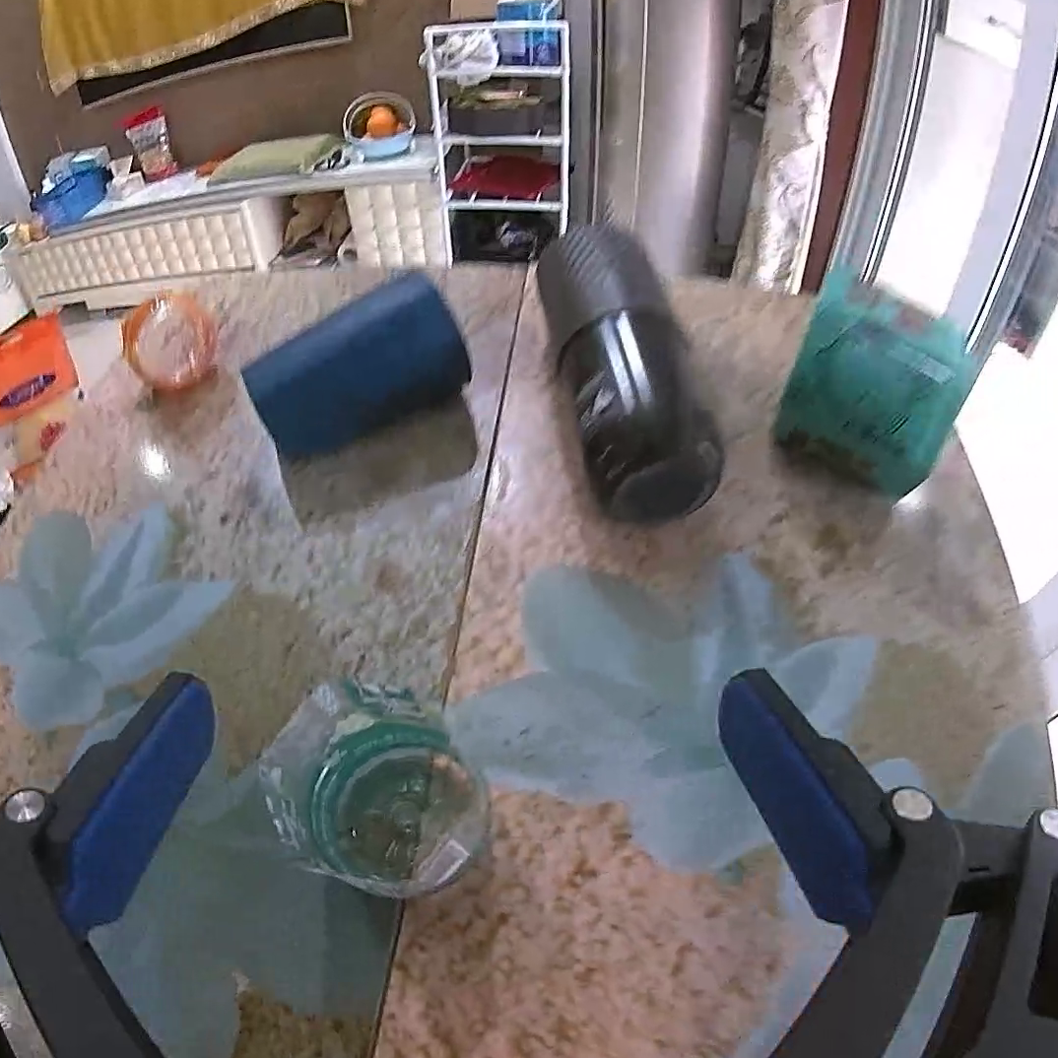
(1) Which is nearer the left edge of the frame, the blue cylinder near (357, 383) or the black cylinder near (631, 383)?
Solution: the blue cylinder
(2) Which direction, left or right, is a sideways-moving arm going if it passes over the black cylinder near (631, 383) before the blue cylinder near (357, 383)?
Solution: left
